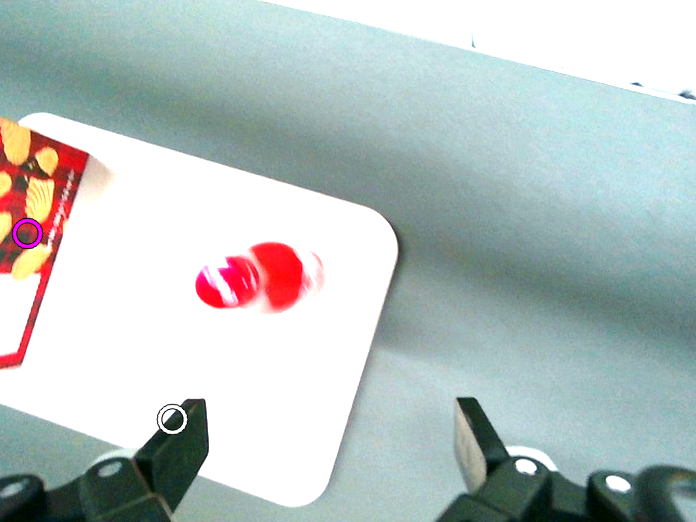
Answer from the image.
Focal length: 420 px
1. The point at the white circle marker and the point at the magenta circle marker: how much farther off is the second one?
About 0.226 m further away.
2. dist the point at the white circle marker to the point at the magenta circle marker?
~0.324 m
